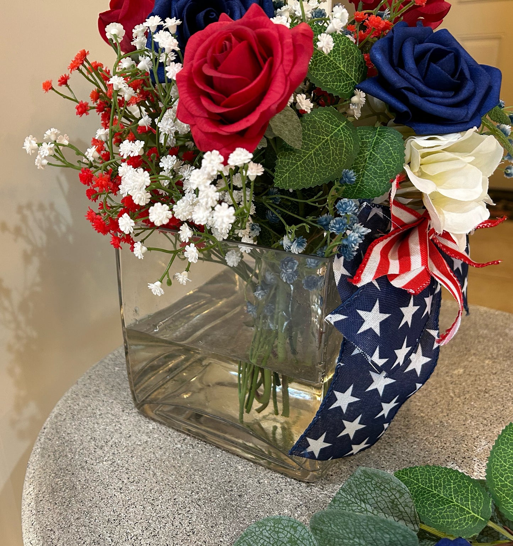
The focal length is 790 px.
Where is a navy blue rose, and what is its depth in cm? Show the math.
Position in the image: (431, 80)
Endpoints: (371, 53), (491, 108)
Apparent span = √((491 - 371)² + (108 - 53)²) = 132 px
Physical span ≈ 7.2 cm
Distance = focal length · physical span / apparent span = 790 · 7.2 / 132 = 43.1 cm
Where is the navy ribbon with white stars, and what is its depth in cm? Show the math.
Position in the image: (374, 354)
Endpoints: (339, 457), (387, 210)
Apparent span = √((387 - 339)² + (457 - 210)²) = 252 px
Physical span ≈ 15.3 cm
Distance = focal length · physical span / apparent span = 790 · 15.3 / 252 = 48.0 cm
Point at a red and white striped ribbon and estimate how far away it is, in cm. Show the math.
Position in the image: (416, 256)
Endpoints: (385, 234), (462, 293)
Apparent span = √((462 - 385)² + (293 - 234)²) = 97 px
Physical span ≈ 5.7 cm
Distance = focal length · physical span / apparent span = 790 · 5.7 / 97 = 46.4 cm
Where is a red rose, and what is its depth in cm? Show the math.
Position in the image: (239, 78)
Endpoints: (194, 138), (282, 24)
Apparent span = √((282 - 194)² + (138 - 24)²) = 144 px
Physical span ≈ 7.0 cm
Distance = focal length · physical span / apparent span = 790 · 7.0 / 144 = 38.4 cm
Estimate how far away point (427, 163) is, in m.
0.437
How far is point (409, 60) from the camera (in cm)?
42.4
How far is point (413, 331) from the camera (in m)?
0.490
